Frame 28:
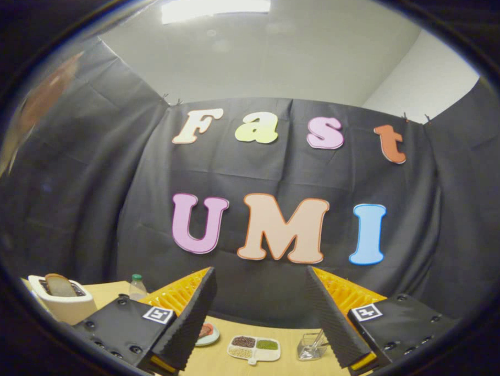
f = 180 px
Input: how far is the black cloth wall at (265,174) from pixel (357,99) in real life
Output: ~220.1 cm
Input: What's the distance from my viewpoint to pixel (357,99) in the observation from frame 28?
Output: ~184.4 cm
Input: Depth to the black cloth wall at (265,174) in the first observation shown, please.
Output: ~72.3 cm
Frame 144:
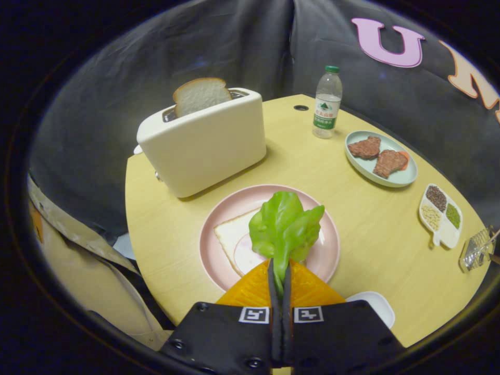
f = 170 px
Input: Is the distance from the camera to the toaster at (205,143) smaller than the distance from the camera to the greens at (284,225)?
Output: No
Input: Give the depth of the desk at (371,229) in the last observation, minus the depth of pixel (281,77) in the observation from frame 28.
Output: -148.8 cm
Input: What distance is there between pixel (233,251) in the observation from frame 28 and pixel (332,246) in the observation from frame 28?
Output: ~37.6 cm
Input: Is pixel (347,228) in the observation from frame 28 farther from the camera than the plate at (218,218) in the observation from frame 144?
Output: Yes
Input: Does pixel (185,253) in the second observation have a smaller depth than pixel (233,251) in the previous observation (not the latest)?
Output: Yes
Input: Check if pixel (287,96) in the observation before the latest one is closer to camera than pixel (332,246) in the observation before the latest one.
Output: No
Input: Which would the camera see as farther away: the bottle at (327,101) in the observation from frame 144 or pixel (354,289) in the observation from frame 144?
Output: The bottle at (327,101) in the observation from frame 144
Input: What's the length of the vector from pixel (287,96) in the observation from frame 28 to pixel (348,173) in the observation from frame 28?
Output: ~184.6 cm
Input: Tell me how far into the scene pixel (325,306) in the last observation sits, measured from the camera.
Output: ~5.7 cm
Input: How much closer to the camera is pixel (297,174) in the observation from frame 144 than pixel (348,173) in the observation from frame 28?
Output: 32.2 cm
